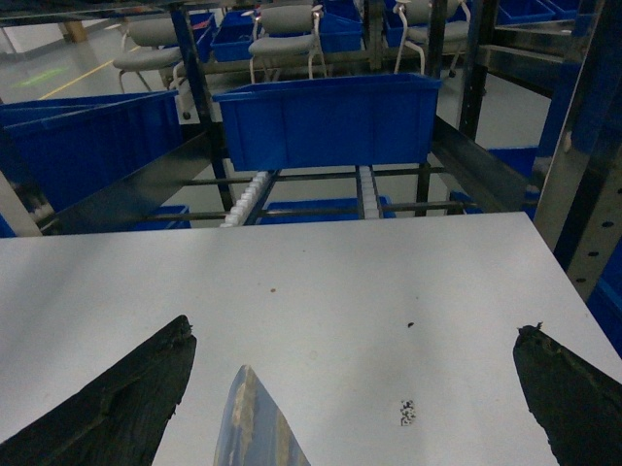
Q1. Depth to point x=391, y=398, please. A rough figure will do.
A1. 286 millimeters

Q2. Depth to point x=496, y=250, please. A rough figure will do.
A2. 405 millimeters

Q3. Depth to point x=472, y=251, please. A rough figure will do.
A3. 409 millimeters

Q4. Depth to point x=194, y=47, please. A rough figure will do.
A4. 1055 millimeters

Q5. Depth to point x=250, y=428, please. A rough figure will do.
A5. 154 millimeters

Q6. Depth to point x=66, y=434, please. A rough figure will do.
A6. 62 millimeters

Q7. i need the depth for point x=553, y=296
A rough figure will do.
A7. 352 millimeters

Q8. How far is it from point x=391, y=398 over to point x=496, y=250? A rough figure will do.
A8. 207 millimeters

